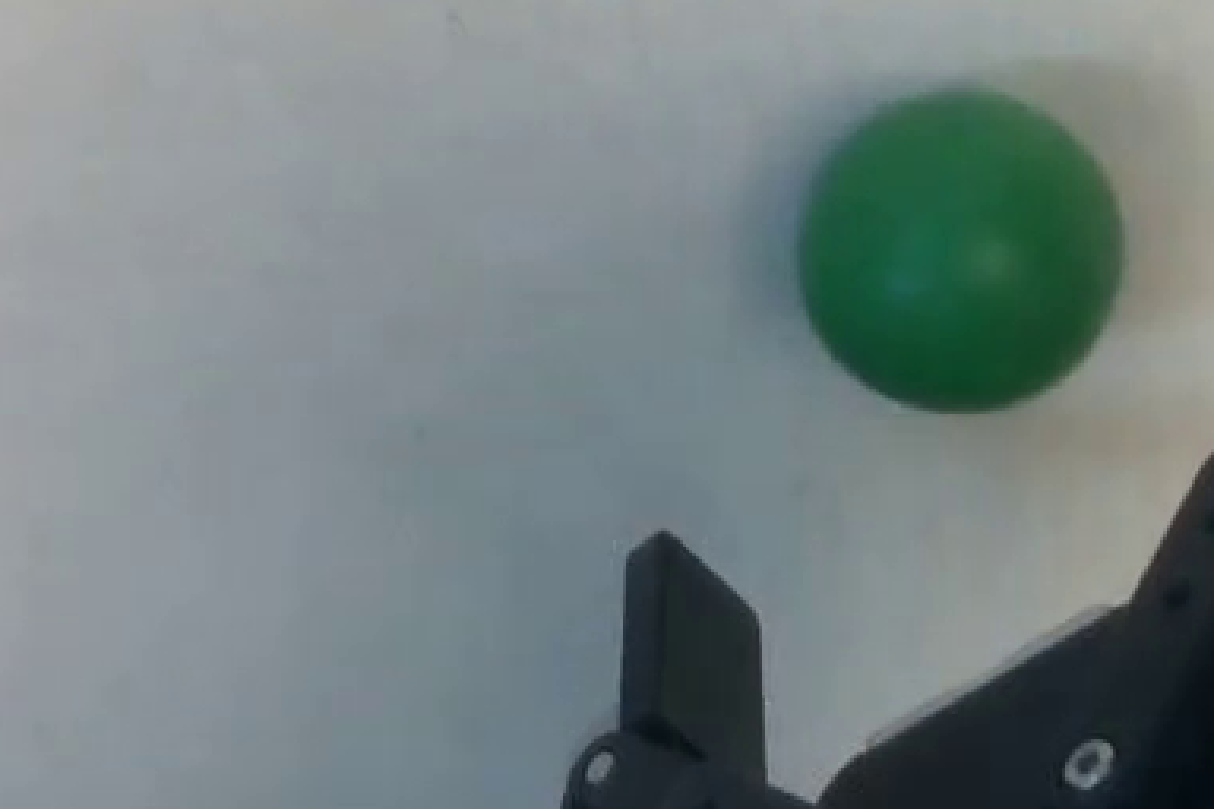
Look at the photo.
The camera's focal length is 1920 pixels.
From the image, the width of the ball is estimated at 4 centimetres.
